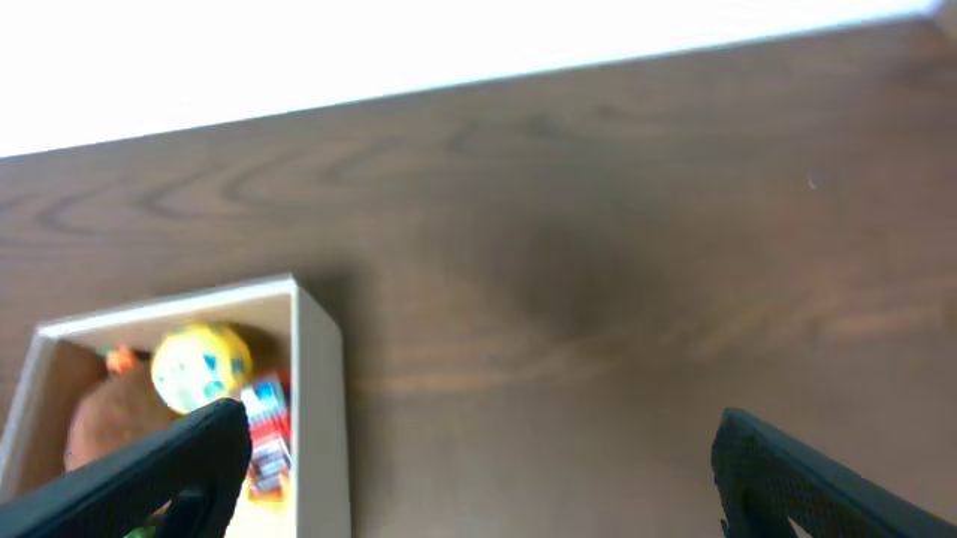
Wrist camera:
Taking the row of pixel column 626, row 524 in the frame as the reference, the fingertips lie above it.
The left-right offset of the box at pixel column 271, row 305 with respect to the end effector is 5.8 inches left.
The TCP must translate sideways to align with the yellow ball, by 7.3 inches left.
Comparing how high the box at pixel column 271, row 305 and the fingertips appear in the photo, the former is higher.
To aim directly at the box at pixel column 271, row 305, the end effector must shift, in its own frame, down.
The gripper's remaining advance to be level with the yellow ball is 7.7 inches.
